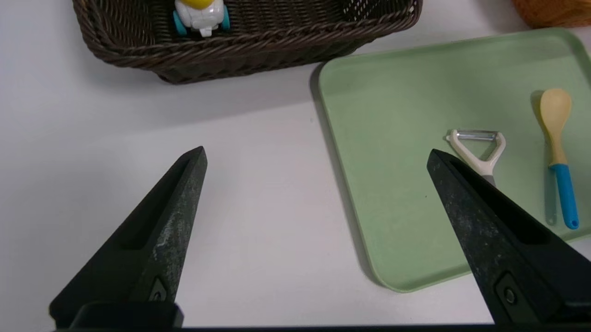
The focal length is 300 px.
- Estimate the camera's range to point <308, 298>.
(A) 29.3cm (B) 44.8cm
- A
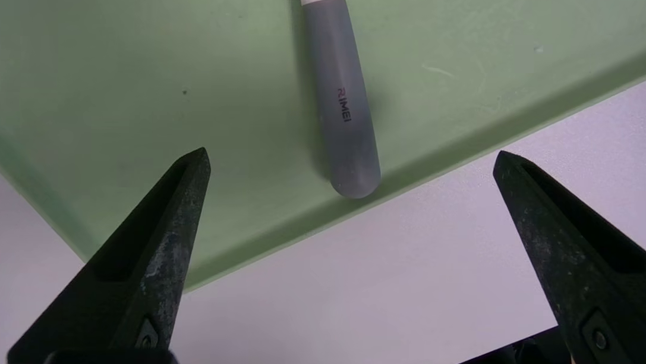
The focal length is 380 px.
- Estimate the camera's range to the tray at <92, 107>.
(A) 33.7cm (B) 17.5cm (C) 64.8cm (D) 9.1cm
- B
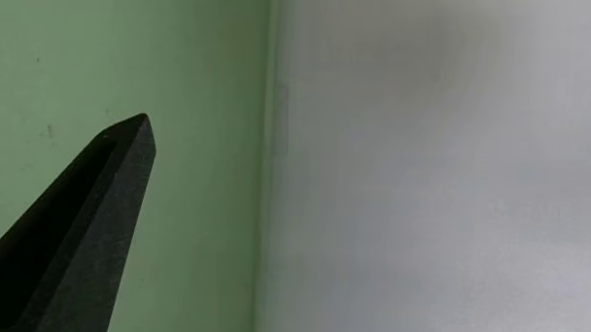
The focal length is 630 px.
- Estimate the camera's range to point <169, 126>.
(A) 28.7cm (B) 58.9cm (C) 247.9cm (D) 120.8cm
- A
